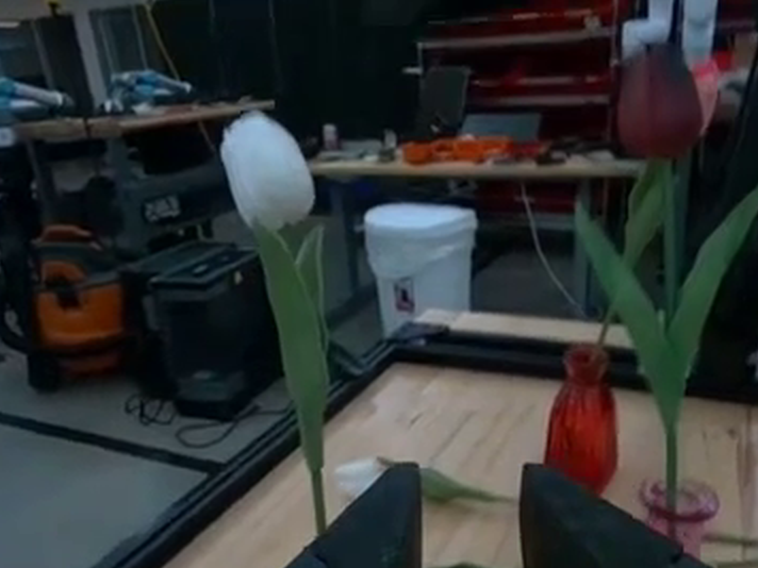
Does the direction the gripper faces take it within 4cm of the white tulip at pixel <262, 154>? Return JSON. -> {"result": false}
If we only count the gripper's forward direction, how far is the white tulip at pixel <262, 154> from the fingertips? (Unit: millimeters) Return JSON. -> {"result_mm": 188}
